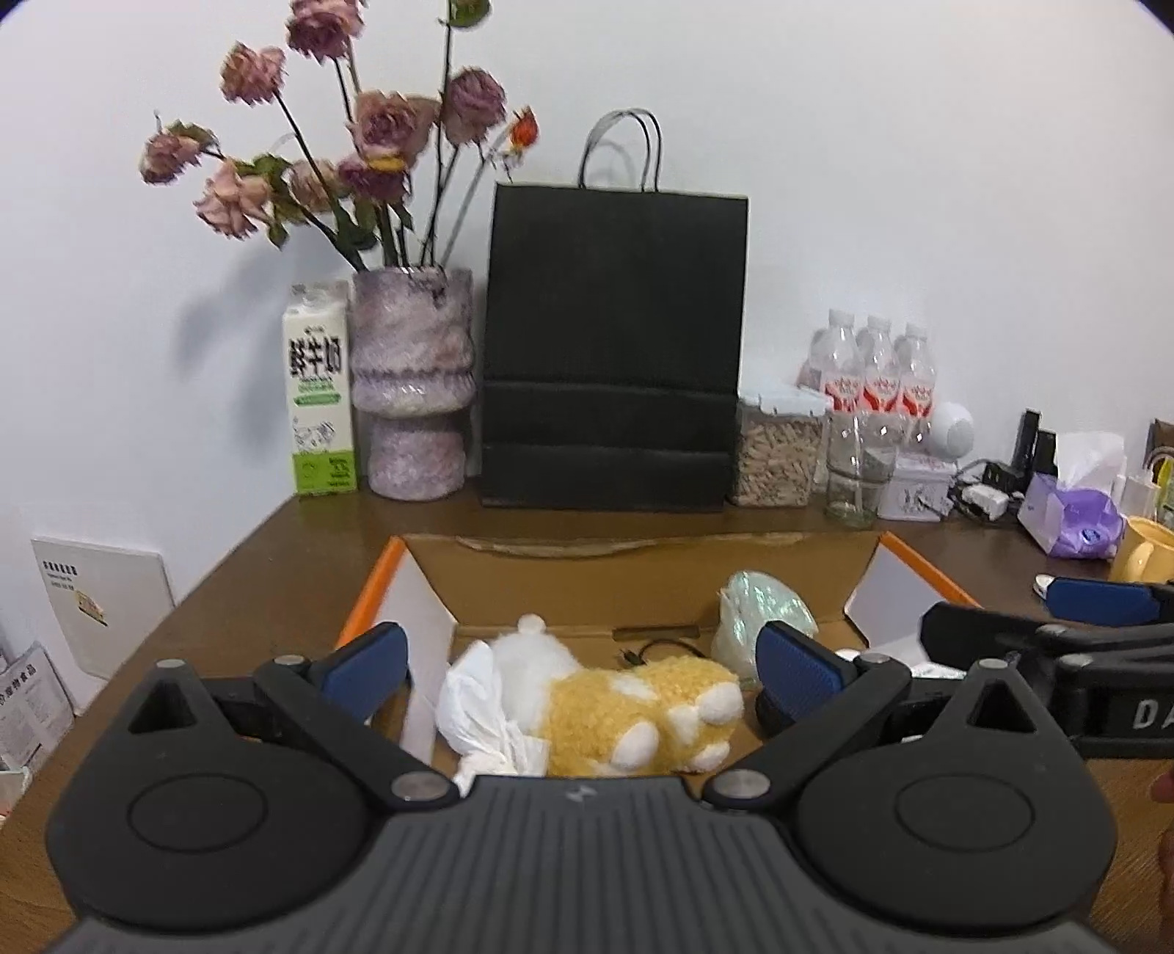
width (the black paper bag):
25.4 cm.
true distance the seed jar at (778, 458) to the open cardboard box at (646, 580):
29.6 cm.
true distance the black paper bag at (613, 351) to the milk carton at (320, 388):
31.2 cm.
